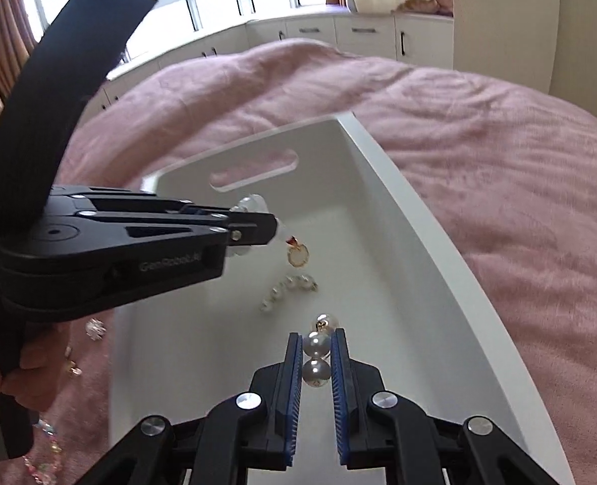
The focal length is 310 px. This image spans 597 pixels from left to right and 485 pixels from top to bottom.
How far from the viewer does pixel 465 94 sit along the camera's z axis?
1.471ft

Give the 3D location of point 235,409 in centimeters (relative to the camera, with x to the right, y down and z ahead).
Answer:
(-1.7, 4.3, 7.1)

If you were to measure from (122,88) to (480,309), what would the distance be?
70.94 inches

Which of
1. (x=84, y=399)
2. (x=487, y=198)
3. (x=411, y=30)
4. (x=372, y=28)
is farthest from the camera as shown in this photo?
(x=372, y=28)

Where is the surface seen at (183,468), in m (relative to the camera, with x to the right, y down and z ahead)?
(-0.031, 0.057, 0.060)

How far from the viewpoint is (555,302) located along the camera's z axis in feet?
0.590

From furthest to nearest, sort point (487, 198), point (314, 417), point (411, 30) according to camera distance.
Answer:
1. point (411, 30)
2. point (487, 198)
3. point (314, 417)

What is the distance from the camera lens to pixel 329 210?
305 millimetres

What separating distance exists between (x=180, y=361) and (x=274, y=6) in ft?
9.453

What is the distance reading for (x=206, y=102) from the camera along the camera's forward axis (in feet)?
1.646

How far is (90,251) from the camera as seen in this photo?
66 millimetres

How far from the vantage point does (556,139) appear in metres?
0.318

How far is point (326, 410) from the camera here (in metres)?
0.185

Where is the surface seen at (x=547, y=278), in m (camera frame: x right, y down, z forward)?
(0.207, 0.027, 0.196)

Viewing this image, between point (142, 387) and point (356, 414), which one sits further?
point (142, 387)

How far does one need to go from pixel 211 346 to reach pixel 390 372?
0.140 metres

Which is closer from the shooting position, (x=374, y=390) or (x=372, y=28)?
(x=374, y=390)

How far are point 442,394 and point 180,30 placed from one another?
9.100 ft

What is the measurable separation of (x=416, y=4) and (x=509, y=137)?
1225mm

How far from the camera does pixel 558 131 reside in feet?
1.079

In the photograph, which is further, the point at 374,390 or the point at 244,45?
the point at 244,45

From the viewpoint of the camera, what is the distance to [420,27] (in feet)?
3.652

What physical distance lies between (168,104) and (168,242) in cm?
53.6
